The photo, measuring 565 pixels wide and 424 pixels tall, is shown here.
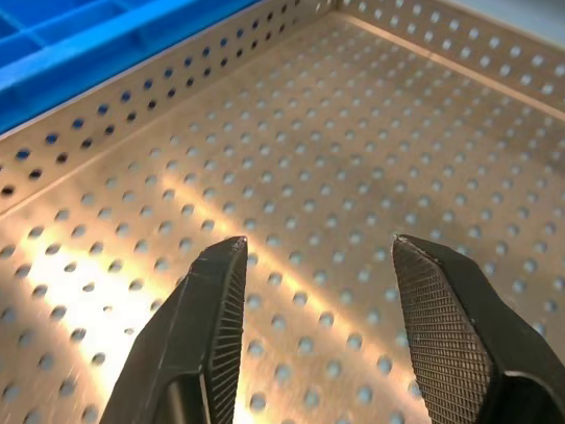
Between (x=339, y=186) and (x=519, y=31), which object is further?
(x=519, y=31)

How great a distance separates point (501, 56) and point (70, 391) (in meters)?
0.358

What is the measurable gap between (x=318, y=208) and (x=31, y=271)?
16.0 centimetres

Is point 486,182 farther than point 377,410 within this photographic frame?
Yes

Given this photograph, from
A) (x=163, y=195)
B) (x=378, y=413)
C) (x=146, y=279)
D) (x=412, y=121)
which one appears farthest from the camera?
(x=412, y=121)

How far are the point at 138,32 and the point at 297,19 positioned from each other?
0.473 feet

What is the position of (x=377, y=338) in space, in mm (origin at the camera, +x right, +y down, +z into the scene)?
(46, 61, 201)

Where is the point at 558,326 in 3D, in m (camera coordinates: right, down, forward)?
(0.140, 0.058, 0.212)

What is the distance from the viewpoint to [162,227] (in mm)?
230

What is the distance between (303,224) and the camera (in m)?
0.237

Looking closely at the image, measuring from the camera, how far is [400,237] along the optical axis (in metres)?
0.102

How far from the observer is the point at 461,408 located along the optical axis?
2.67 inches

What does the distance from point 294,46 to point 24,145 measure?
0.728ft

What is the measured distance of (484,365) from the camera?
0.062 m

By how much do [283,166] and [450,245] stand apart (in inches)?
4.35

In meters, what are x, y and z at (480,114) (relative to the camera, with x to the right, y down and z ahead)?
(0.147, -0.073, 0.306)

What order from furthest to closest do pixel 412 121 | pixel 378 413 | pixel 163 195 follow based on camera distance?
pixel 412 121 > pixel 163 195 > pixel 378 413

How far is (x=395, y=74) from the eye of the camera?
0.331 metres

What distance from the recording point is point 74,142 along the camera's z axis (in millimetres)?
241

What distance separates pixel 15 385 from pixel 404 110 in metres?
0.289

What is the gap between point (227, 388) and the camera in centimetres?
7.0

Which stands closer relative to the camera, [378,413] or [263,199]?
[378,413]

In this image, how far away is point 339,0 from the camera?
36.9 centimetres
